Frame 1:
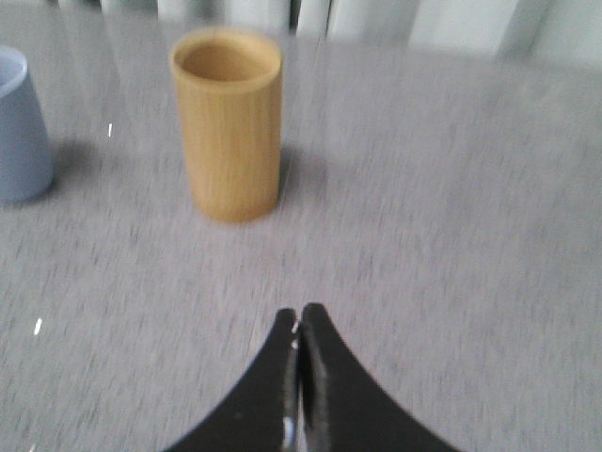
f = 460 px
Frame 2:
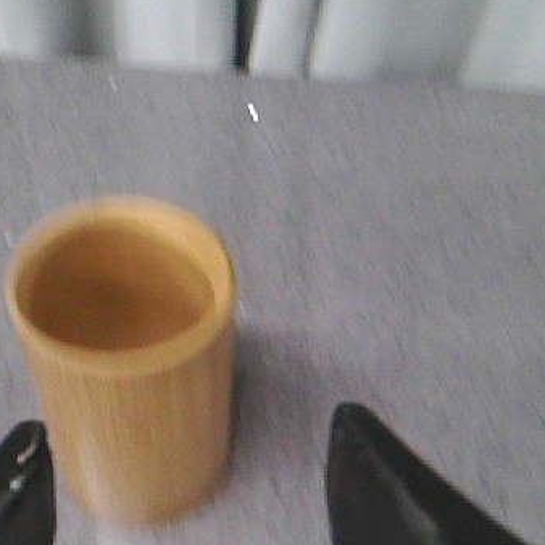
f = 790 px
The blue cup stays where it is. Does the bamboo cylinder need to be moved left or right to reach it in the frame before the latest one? Left.
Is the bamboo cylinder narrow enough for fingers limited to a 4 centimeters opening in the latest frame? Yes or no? No.
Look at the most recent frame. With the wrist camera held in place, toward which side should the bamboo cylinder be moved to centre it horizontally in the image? Right.
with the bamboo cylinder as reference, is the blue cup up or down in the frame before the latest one Down.
